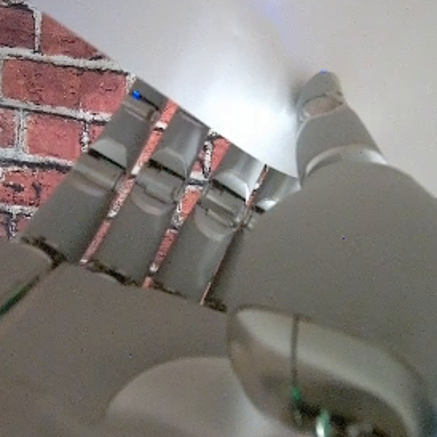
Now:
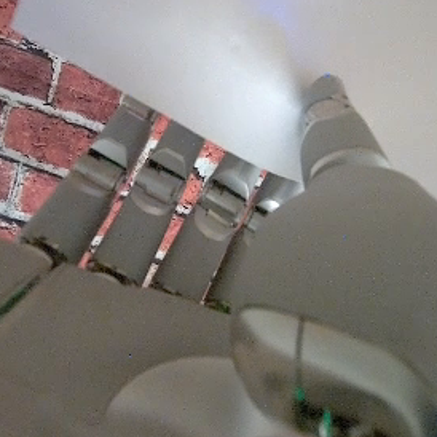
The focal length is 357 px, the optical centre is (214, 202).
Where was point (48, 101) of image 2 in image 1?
[35, 49]
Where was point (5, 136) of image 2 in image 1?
[2, 87]
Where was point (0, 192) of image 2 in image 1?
[7, 139]
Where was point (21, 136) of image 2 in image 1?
[17, 85]
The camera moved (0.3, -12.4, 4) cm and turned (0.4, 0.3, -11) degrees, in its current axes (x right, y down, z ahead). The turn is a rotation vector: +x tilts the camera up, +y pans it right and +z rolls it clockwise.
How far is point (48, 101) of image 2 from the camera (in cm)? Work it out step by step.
Same point in image 1: (35, 49)
Lens distortion: small, but non-square pixels can throw off triangulation
Depth ≈ 48.2 cm
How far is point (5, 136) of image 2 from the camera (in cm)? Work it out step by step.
Same point in image 1: (2, 87)
Lens distortion: small, but non-square pixels can throw off triangulation
Depth ≈ 47.5 cm
